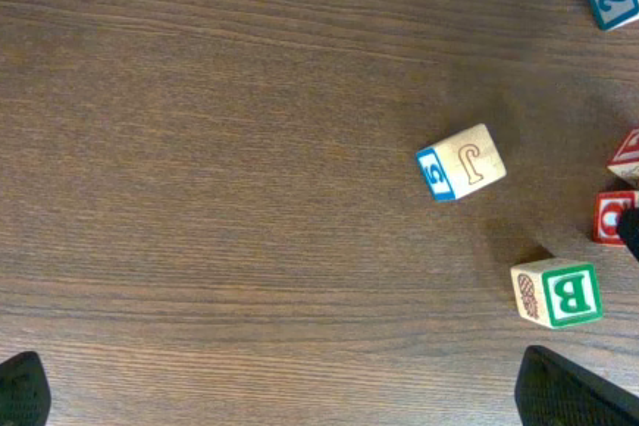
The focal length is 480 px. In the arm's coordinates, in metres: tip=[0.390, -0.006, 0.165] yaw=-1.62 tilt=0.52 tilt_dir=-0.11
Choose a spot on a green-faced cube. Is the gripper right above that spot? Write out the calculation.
Green-faced cube: pixel (557, 294)
Where the gripper would land: (272, 286)
Gap right in the image ≈ 0.148 m
Gap up in the image ≈ -0.001 m
Image right, in the arm's axes = (cos(yaw), sin(yaw)) = (cos(-1.62), sin(-1.62)) = (-0.049, -0.999)
Image up, in the arm's axes = (-sin(yaw), cos(yaw)) = (0.999, -0.049)
Move = gap right × image right + gap up × image up = 0.148 × (-0.049, -0.999) + (-0.001) × (0.999, -0.049) = (-0.008, -0.148) m
Goal = tip + move = (0.390, -0.006) + (-0.008, -0.148) = (0.382, -0.154) m
Length of the move = √((-0.008)² + (-0.148)²) = 0.148 m
Lined up (within 0.02 m)? 0.148 ≥ 0.02, so no
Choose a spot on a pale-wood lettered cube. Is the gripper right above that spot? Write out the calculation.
Pale-wood lettered cube: pixel (463, 166)
Where the gripper would land: (272, 286)
Gap right in the image ≈ 0.097 m
Gap up in the image ≈ 0.065 m
Image right, in the arm's axes = (cos(yaw), sin(yaw)) = (cos(-1.62), sin(-1.62)) = (-0.049, -0.999)
Image up, in the arm's axes = (-sin(yaw), cos(yaw)) = (0.999, -0.049)
Move = gap right × image right + gap up × image up = 0.097 × (-0.049, -0.999) + 0.065 × (0.999, -0.049) = (0.060, -0.100) m
Goal = tip + move = (0.390, -0.006) + (0.060, -0.100) = (0.450, -0.106) m
Length of the move = √(0.060² + (-0.100)²) = 0.117 m
Lined up (within 0.02 m)? 0.117 ≥ 0.02, so no
